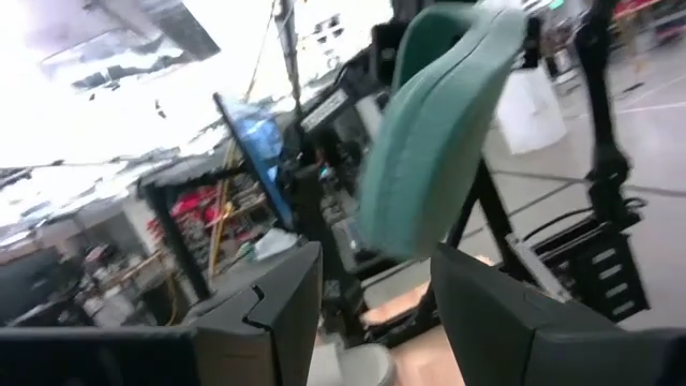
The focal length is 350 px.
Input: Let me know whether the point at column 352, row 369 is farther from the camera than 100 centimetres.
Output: no
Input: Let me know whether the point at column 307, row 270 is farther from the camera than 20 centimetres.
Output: no
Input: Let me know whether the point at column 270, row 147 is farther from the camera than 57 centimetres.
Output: yes
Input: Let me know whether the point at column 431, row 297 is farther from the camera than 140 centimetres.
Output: no
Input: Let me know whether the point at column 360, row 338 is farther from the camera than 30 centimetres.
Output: yes
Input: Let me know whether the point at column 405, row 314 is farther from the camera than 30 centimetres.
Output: yes
